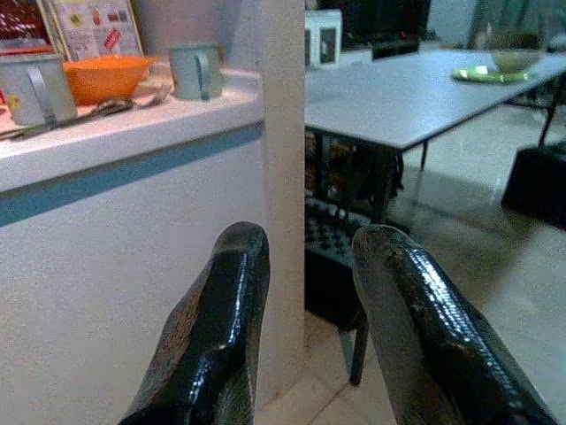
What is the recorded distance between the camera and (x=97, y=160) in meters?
0.406

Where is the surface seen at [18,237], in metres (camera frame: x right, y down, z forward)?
(-0.292, 0.032, 0.390)

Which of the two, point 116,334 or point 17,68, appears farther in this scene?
point 116,334

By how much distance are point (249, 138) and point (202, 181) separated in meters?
0.101

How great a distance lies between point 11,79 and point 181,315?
1.598 feet

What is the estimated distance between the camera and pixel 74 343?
18.87 inches

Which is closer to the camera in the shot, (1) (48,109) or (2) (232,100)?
(1) (48,109)

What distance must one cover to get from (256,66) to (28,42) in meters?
0.451

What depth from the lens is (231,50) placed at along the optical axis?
559 mm

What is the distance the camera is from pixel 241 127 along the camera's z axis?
0.538m

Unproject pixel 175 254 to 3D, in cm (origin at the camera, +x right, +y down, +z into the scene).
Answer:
(-16.5, 6.9, 54.3)

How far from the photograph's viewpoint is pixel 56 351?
1.529ft

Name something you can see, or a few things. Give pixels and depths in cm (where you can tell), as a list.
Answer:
- orange bowl [104, 74]
- green plate [491, 73]: 109.4 cm

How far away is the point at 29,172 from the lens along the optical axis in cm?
36.5

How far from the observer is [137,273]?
50.7 cm

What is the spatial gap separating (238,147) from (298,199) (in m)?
0.191

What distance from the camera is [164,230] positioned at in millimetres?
514

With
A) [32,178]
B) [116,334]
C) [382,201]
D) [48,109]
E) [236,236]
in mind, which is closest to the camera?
[236,236]
